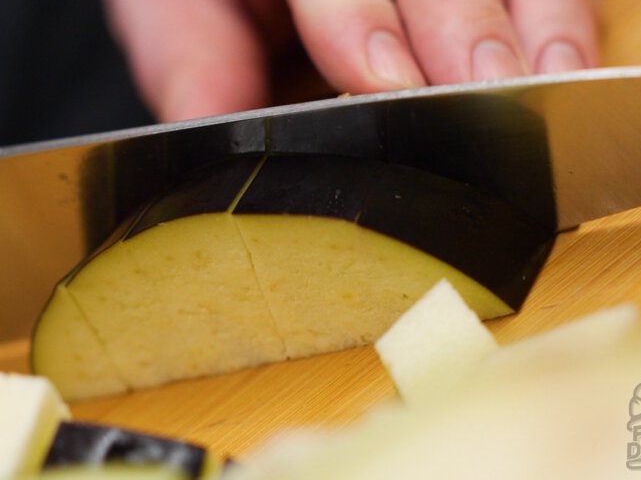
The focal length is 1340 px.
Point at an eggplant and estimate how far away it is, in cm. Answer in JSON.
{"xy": [279, 269], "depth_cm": 23.3}
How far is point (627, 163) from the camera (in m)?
0.226
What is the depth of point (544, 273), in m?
0.229
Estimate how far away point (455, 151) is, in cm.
23.1
